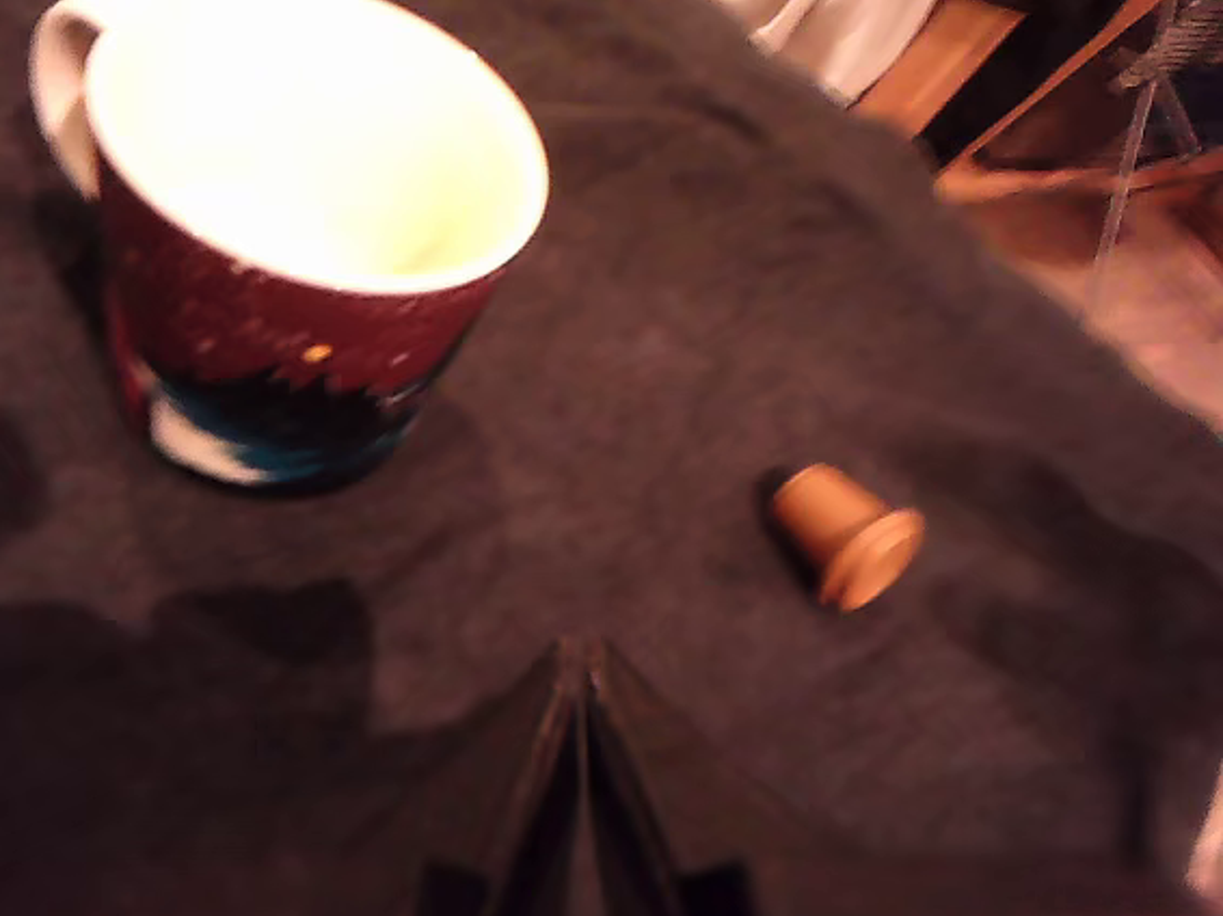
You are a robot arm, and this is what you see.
How broad is the coffee capsule located at [845, 534]? I need it in cm. 3.8 centimetres
Length of the straight line joining the coffee capsule located at [845, 534] and the coffee mug located at [305, 208]? I need it in cm. 15.4 centimetres
